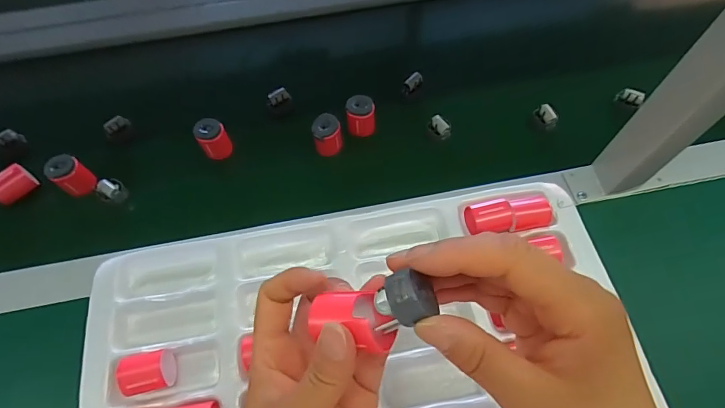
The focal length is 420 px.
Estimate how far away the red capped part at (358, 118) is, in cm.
47.3
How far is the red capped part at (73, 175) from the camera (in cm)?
44.9
